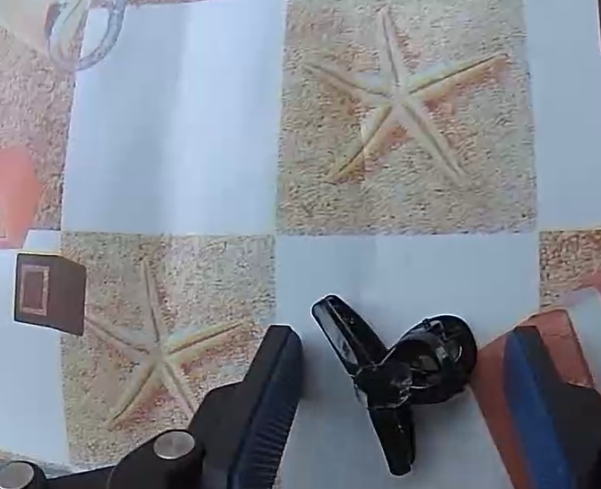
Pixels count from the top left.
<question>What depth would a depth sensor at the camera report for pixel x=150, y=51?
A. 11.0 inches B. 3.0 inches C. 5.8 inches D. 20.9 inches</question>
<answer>C. 5.8 inches</answer>
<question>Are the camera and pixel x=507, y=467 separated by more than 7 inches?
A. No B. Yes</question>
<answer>A. No</answer>
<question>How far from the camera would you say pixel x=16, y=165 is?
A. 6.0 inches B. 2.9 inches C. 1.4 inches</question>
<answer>A. 6.0 inches</answer>
